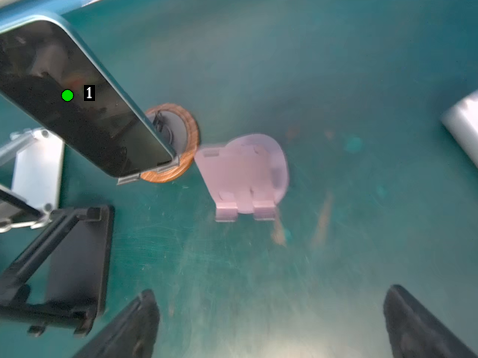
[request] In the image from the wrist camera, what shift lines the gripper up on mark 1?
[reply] Left: 5 inches, up: 2 inches.
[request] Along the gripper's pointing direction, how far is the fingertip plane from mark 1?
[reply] About 5 inches.
